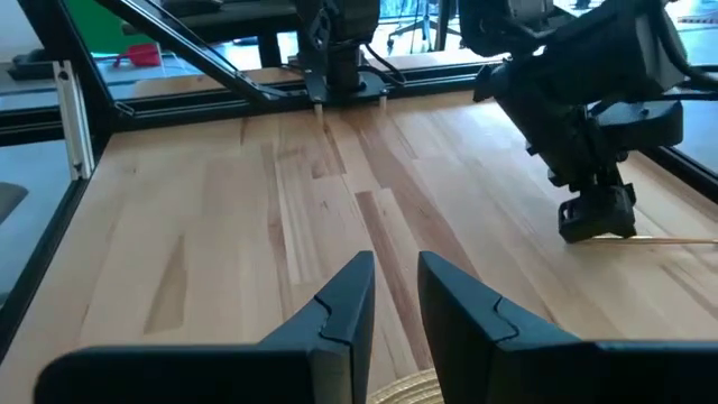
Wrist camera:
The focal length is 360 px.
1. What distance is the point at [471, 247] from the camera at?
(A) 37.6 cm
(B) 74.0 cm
A
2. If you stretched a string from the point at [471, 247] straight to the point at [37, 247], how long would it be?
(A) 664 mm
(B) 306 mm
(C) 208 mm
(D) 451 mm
D
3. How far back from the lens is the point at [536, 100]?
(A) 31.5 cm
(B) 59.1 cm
A
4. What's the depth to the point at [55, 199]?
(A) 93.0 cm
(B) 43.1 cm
B
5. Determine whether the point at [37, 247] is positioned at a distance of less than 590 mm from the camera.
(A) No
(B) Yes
B
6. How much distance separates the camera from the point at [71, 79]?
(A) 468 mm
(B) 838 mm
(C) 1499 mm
A
